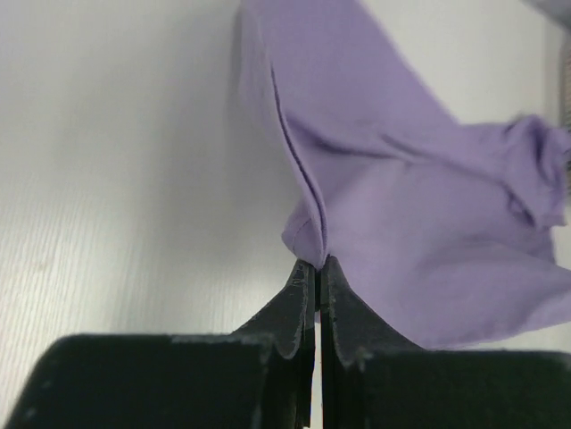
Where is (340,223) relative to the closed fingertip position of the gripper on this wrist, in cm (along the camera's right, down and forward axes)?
(4.8, -0.9, 27.3)

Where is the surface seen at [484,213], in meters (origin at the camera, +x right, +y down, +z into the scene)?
(0.282, -0.002, 0.519)

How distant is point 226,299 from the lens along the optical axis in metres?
0.377

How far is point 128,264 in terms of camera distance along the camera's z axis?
343 mm

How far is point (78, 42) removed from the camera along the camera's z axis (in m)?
0.333

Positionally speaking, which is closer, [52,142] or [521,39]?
[52,142]

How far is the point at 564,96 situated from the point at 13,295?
784mm

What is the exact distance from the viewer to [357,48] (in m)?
0.443

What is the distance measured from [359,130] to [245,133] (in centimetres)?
13.5

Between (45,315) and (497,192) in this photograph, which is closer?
(45,315)

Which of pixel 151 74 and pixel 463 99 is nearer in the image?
pixel 151 74

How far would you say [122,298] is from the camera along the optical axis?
13.42 inches

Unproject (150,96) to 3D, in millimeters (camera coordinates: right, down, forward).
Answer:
(-118, -104, 353)

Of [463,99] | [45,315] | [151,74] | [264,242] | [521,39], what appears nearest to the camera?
[45,315]

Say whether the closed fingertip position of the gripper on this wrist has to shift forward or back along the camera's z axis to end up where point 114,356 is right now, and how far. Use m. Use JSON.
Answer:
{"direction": "back", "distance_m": 0.114}

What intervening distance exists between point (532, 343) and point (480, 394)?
68.1cm

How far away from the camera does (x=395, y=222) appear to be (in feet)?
1.500

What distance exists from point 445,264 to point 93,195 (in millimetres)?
390

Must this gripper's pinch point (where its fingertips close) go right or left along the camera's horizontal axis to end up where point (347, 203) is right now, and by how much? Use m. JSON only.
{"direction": "right", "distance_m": 0.056}

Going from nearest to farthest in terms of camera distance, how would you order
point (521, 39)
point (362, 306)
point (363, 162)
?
point (362, 306)
point (363, 162)
point (521, 39)

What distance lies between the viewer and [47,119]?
12.70 inches

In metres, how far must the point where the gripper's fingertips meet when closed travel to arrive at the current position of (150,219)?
0.242

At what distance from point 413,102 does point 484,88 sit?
144 mm

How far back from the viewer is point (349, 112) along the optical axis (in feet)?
1.432

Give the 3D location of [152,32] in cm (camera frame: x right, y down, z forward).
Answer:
(-11.8, -16.2, 35.5)

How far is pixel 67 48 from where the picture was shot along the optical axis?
32.9 cm

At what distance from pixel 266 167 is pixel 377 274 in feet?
0.587
